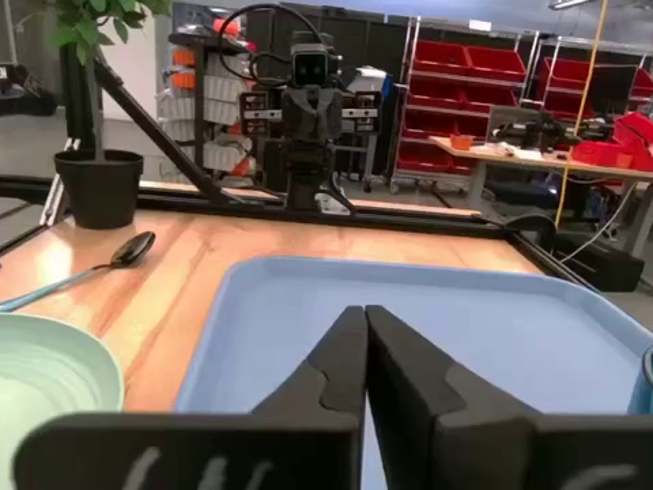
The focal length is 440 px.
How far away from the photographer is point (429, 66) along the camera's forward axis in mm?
3985

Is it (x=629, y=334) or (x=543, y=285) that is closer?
(x=629, y=334)

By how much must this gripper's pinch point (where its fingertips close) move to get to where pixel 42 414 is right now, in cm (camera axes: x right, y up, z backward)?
(-20.3, -9.7, -18.5)

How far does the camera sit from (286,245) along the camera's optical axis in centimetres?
64.0

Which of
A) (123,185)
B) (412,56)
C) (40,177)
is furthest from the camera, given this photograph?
(412,56)

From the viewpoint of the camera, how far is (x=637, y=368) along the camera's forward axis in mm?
425

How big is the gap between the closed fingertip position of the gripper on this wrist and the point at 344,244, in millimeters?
562

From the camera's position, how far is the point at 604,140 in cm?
287.9

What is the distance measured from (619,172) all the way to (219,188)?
2509 mm

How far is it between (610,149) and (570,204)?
1.065m

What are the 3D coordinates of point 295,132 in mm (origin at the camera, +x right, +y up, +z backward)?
(-38, 139, -548)

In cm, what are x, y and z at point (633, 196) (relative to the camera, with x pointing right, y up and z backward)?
(227.4, 35.9, -328.2)

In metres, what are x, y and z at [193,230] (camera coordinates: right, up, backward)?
(-0.200, 0.022, -0.660)

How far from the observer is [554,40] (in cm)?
417.4

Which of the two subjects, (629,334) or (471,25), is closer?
(629,334)

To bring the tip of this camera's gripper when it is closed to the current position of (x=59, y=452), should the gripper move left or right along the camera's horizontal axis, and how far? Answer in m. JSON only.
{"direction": "left", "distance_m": 0.030}

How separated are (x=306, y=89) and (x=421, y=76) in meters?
3.828

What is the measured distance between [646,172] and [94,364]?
3.010m

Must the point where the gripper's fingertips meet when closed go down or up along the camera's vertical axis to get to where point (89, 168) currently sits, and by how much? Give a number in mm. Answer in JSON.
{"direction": "up", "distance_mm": 122}

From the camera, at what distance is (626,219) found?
3336mm

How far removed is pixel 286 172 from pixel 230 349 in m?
0.412

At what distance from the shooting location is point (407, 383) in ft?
0.224

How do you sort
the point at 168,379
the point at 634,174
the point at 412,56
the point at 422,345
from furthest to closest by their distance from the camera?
1. the point at 412,56
2. the point at 634,174
3. the point at 168,379
4. the point at 422,345

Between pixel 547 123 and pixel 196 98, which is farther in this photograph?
pixel 547 123

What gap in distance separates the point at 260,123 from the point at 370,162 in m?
3.715

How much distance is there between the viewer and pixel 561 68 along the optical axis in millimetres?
3927

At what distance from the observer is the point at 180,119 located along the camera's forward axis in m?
2.542
